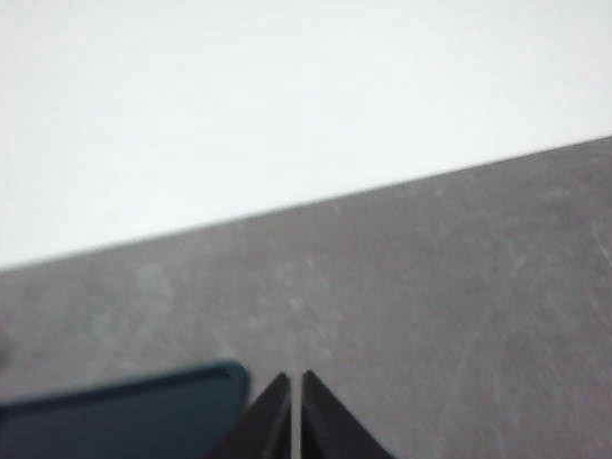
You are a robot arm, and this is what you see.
the dark tray at pixel column 71, row 449 L/R of the gripper:
left
the dark tray at pixel column 71, row 449 vertical displacement from end effector boresight, wrist camera (centimetres):
down: 18.9
the dark tray at pixel column 71, row 449 forward distance from tips along the approach axis (centimetres):
19.8
